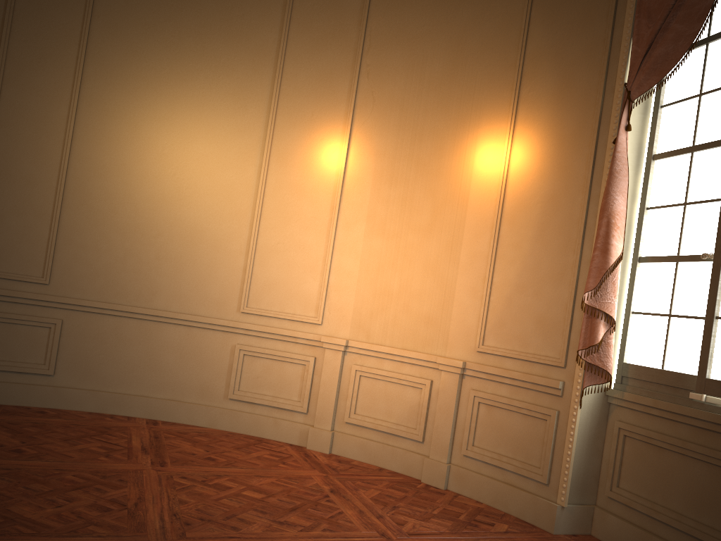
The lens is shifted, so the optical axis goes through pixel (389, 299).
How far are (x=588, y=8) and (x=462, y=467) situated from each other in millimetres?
3112

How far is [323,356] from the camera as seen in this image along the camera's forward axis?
4.94 m

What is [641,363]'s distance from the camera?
3621 mm

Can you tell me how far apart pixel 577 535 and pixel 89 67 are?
496 centimetres

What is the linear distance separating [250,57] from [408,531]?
3.94 m

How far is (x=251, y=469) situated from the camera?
161 inches

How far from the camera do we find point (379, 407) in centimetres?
471

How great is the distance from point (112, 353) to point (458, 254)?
9.58ft

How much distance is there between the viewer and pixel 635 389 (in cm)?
360

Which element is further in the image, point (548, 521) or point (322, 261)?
point (322, 261)

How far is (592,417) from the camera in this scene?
148 inches

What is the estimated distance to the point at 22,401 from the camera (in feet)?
16.0

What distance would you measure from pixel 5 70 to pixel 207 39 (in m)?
1.54

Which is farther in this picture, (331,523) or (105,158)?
(105,158)

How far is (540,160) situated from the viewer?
412 cm

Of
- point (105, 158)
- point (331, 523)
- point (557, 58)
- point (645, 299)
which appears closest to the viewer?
point (331, 523)

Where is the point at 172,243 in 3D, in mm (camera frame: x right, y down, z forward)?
(-1783, -461, 5141)

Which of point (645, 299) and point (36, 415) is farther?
point (36, 415)

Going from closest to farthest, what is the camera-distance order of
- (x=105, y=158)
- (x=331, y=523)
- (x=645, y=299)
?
(x=331, y=523), (x=645, y=299), (x=105, y=158)

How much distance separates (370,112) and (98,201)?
7.58 feet

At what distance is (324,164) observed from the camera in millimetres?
5041

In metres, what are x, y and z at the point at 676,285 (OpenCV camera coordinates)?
(1.60, -0.08, 3.47)

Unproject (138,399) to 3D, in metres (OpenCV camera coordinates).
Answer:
(-2.04, 0.81, 5.08)
